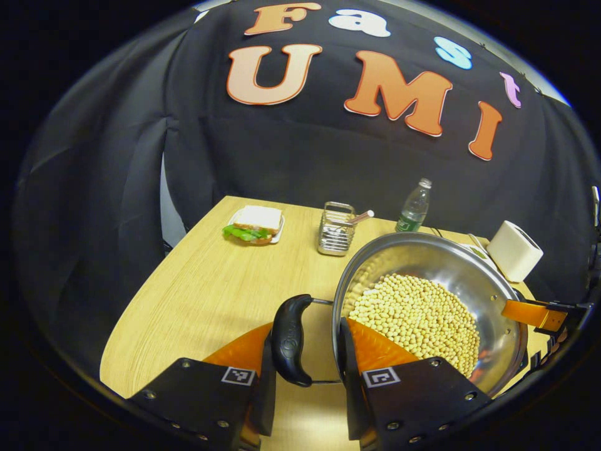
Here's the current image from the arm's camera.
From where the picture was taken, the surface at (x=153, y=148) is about 54.8 centimetres away.
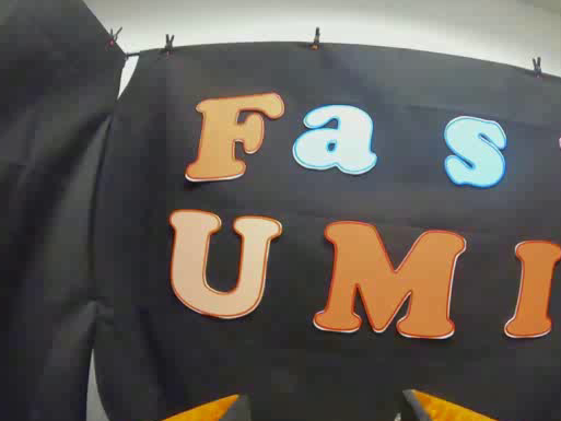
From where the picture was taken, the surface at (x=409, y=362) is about 79.5 centimetres away.
